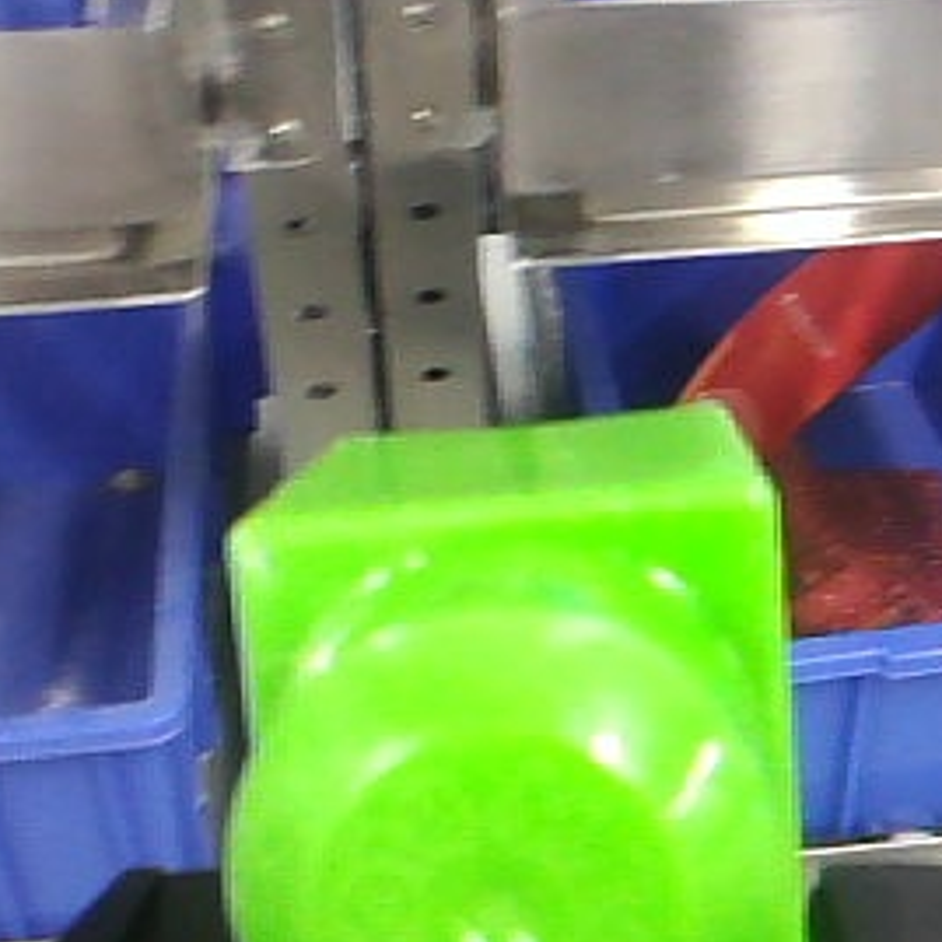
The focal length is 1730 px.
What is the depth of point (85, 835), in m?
0.922
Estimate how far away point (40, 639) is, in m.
1.192
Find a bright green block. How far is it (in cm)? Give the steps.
Pixel: (516, 849)
Edges: (233, 907), (796, 866)
Size in the image = sqrt((796 - 233)^2 + (907 - 866)^2) = 564 px
True size: about 3.0 cm
Depth = focal length * true size / size in the image = 1730 * 3.0 / 564 = 9.2 cm
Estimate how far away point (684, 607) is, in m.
0.100
